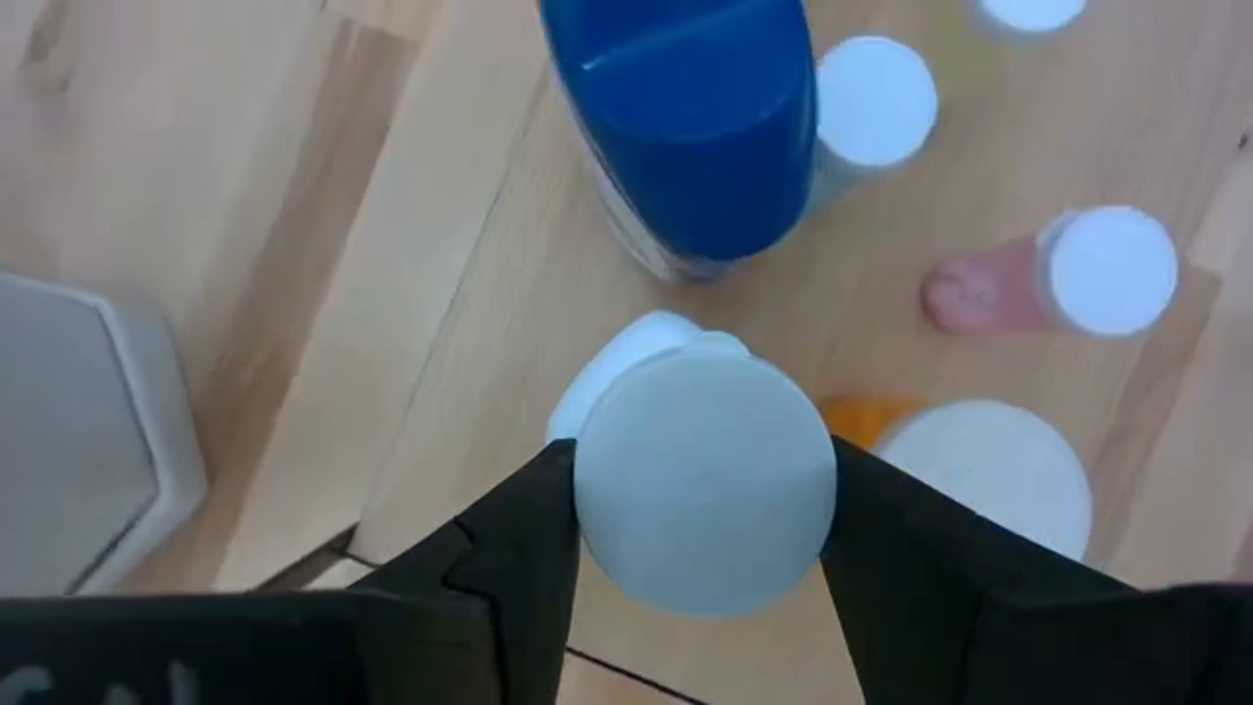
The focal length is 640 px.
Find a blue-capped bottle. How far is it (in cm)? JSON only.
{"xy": [686, 69], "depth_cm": 9.8}
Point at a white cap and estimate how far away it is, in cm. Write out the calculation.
Position in the image: (701, 451)
Edges: (608, 387), (799, 578)
Apparent size = √((799 − 608)² + (578 − 387)²) = 270 px
True size ≈ 4.0 cm
Depth = focal length × true size ÷ apparent size = 640 × 4.0 ÷ 270 = 9.5 cm
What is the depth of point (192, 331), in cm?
22.9
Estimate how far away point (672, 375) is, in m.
0.095
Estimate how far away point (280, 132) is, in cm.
22.8
